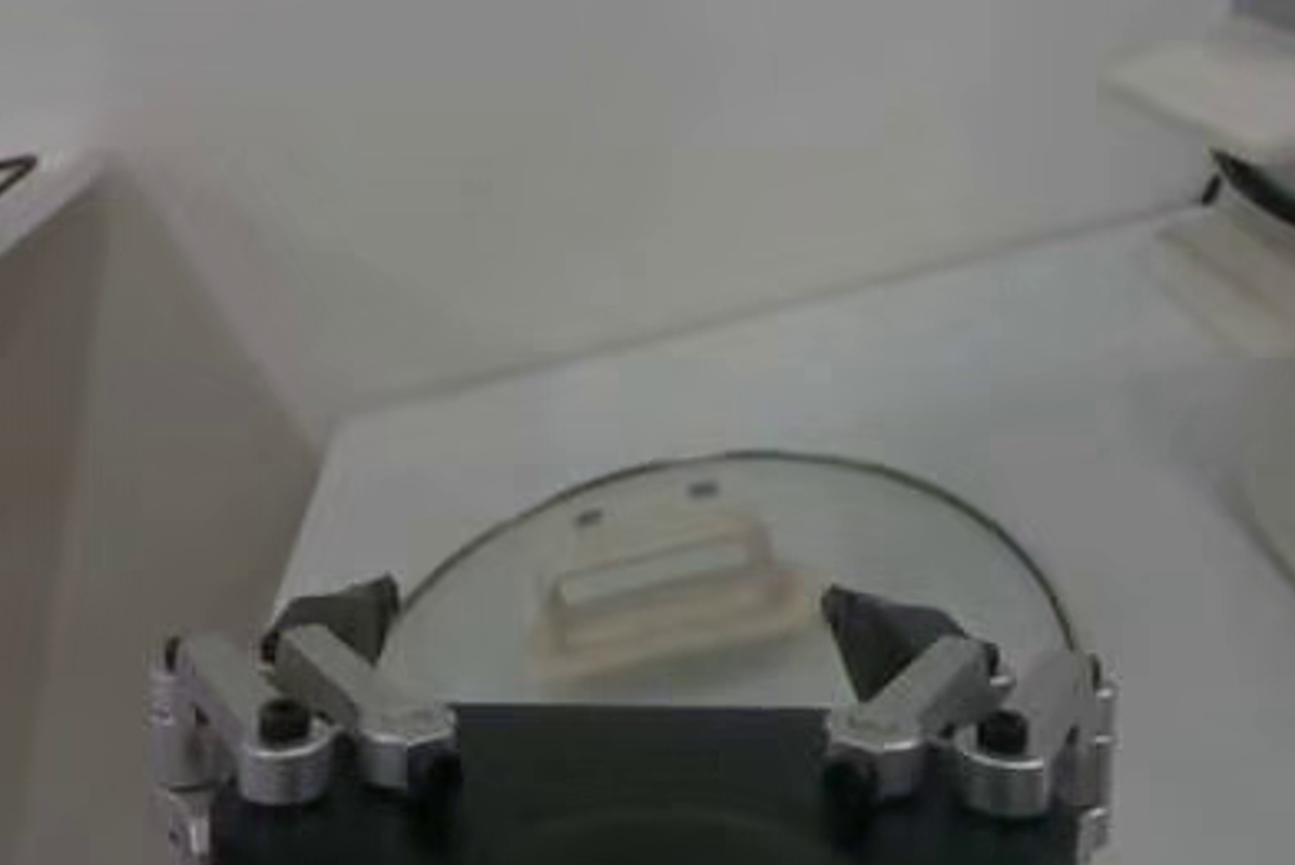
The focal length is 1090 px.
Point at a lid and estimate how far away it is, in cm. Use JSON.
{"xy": [637, 594], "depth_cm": 38.7}
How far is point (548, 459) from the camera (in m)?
0.573
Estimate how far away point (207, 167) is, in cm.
61.0
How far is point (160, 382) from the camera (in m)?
0.666
